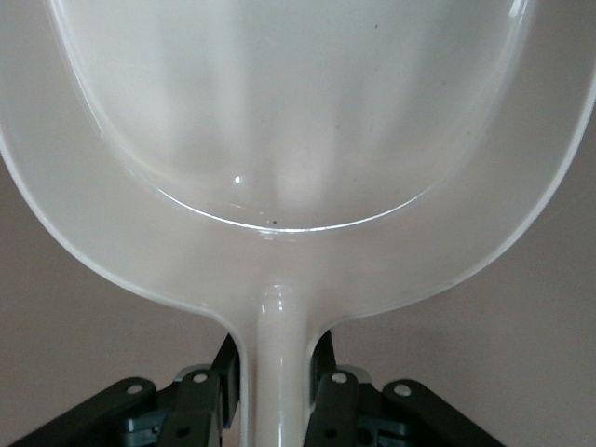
Input: How much distance separates the camera from pixel column 464, row 264?
Output: Depth: 5.3in.
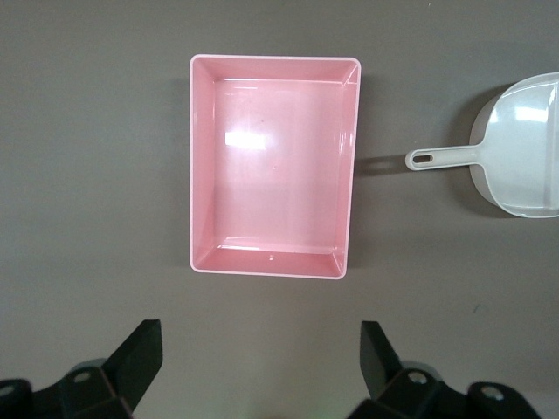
Input: How much distance separates the camera from pixel column 416, row 152?
Output: Depth: 19.7in.
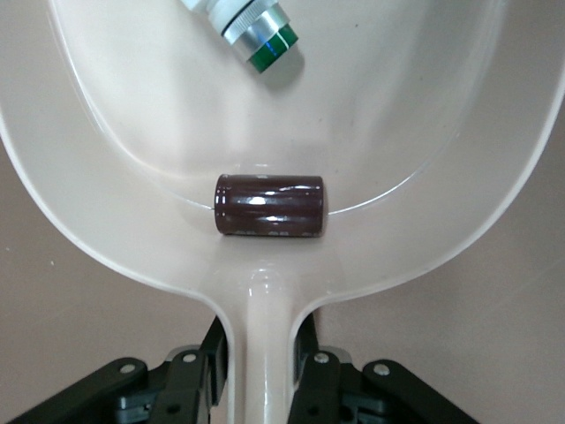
Input: How much distance separates the camera from pixel column 407, row 158?
Output: Depth: 6.6in.
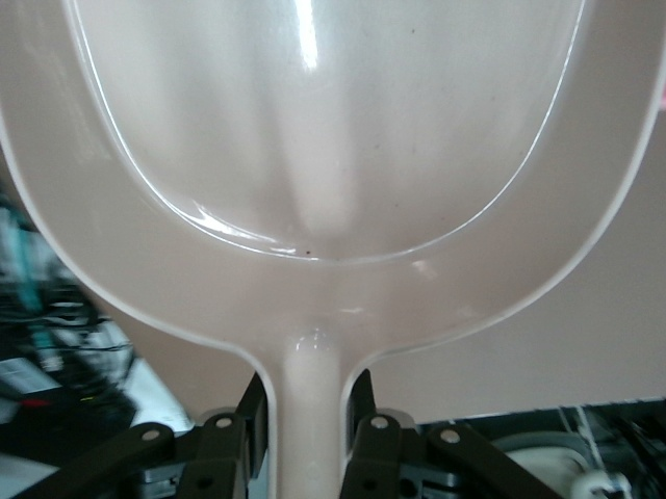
Input: How much distance separates the camera from pixel column 164, row 52?
Output: Depth: 6.1in.
